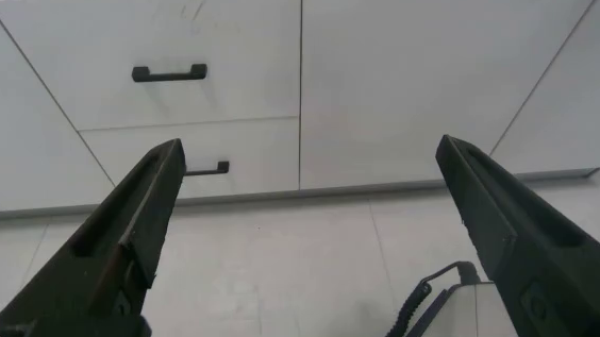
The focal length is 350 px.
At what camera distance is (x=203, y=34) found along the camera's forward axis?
1.450ft

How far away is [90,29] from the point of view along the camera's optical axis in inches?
16.52

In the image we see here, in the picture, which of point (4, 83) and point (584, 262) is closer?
point (584, 262)

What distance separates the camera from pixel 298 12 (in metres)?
0.434

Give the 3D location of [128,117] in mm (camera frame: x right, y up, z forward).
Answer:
(-270, 80, 533)

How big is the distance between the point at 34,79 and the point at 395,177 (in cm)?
65.1

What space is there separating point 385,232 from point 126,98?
60.4 cm

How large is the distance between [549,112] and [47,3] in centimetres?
79.6

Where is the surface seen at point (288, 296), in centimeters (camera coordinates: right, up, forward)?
(-2.3, -26.4, 71.9)

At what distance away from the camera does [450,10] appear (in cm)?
45.7

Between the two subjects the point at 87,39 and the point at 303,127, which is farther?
the point at 303,127

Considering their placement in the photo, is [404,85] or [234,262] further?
[234,262]

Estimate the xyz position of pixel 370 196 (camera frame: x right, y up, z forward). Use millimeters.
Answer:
(175, -68, 865)

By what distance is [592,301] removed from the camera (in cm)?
6.7

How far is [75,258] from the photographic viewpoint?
73mm

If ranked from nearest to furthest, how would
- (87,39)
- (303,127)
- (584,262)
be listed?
(584,262), (87,39), (303,127)

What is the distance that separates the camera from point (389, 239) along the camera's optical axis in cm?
80.0

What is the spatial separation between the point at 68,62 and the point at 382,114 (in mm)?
475

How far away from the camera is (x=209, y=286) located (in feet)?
2.362

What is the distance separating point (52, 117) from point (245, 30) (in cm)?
33.4

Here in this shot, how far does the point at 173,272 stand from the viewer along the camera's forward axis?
2.405ft

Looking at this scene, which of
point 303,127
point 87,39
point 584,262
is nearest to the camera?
point 584,262

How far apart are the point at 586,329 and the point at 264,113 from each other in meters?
0.519
